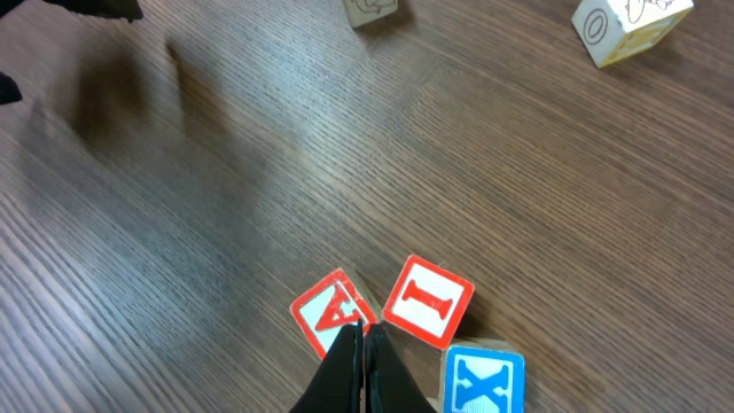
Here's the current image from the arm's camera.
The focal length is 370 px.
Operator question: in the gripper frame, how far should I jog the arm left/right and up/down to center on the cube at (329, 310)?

left: 1.5 centimetres, down: 3.6 centimetres

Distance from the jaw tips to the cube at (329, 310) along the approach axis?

about 5.4 centimetres

